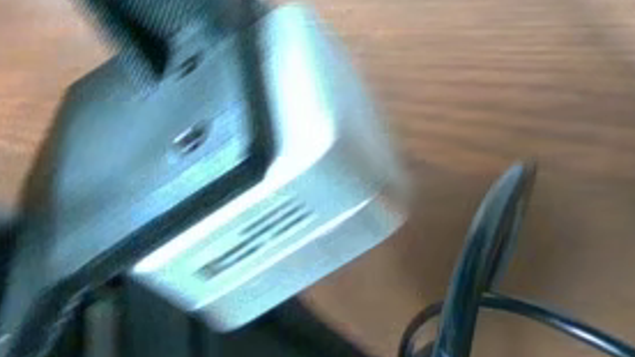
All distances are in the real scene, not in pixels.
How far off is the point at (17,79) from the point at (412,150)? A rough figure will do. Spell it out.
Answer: fifteen inches
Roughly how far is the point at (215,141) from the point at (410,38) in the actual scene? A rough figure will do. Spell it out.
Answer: fifteen inches
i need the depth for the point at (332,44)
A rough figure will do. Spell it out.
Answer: five inches
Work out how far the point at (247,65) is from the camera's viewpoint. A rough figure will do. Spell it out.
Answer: five inches
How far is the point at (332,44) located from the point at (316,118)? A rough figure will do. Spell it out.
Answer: one inch
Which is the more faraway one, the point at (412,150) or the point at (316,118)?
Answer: the point at (412,150)
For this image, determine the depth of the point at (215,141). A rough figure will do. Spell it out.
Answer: four inches
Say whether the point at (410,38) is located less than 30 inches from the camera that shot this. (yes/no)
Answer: yes
